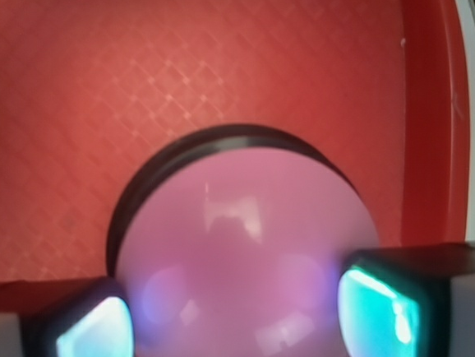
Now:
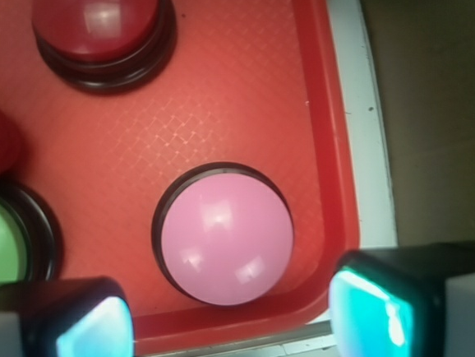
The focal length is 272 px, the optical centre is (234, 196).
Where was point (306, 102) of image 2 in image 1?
[402, 41]
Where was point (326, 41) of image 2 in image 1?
out of view
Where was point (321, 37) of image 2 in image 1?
out of view
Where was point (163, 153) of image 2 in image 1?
[144, 97]
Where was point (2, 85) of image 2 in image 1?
out of view
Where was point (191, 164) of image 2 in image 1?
[192, 124]
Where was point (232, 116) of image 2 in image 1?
[277, 45]
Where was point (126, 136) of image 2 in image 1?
[78, 59]
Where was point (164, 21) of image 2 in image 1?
out of view
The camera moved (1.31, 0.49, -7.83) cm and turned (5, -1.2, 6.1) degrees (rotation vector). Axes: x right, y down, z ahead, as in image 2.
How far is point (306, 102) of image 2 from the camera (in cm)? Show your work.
Same point in image 1: (402, 41)
Lens distortion: too large to triangulate
Depth by eye ≈ 18.7 cm
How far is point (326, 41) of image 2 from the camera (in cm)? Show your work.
Same point in image 1: out of view, so can't triangulate
Depth by eye ≈ 17.5 cm
